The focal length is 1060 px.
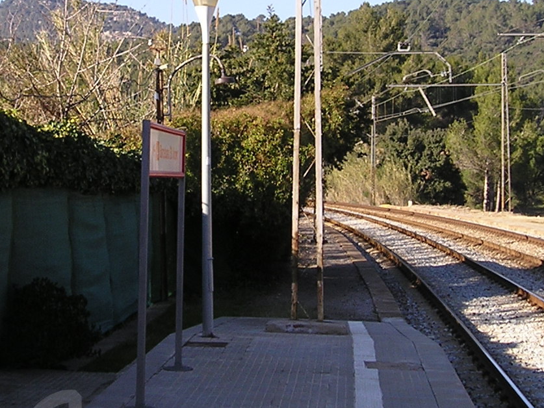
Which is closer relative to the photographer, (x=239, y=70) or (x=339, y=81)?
(x=339, y=81)

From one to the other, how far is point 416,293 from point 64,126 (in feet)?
33.3

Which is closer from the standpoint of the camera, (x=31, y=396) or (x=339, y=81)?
(x=31, y=396)

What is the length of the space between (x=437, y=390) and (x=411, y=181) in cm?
5670

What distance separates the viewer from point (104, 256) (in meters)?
14.7

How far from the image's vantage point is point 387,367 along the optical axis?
1222 centimetres

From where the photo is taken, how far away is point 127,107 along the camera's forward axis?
25.9 metres

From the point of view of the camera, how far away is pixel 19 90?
72.9ft

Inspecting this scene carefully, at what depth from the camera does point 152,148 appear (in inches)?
381

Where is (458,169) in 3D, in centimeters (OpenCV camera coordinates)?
(1267, -239, 7361)

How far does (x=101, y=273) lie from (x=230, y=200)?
673cm

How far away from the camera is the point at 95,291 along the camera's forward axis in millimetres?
14116

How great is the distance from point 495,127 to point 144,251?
195 feet

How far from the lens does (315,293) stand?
21.2 meters

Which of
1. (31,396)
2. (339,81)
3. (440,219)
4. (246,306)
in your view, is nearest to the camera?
(31,396)

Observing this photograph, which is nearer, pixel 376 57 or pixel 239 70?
pixel 239 70

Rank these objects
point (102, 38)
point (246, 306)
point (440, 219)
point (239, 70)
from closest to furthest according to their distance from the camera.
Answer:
point (246, 306)
point (102, 38)
point (239, 70)
point (440, 219)

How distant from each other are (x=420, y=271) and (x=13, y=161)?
1590 cm

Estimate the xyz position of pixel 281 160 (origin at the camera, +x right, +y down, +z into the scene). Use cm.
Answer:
(18, -92, 2224)

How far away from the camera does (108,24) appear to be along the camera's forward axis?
2556 cm

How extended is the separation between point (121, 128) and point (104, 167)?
9164mm

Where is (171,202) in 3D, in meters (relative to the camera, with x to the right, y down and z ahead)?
(-1.85, -0.03, 19.65)

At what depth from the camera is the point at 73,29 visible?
23.2 meters
